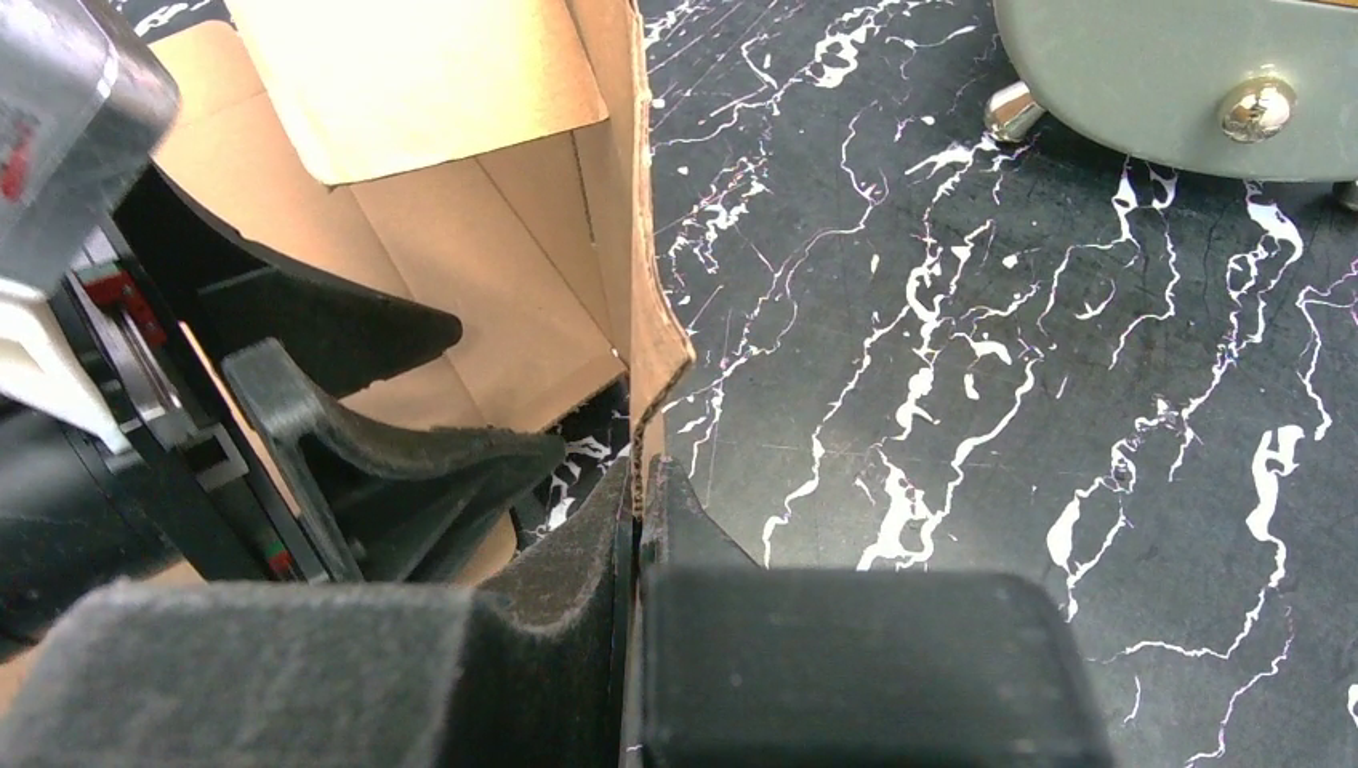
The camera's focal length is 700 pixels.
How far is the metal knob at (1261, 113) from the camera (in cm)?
26.0
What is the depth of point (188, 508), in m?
0.137
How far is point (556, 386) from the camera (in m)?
0.282
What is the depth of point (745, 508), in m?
0.259
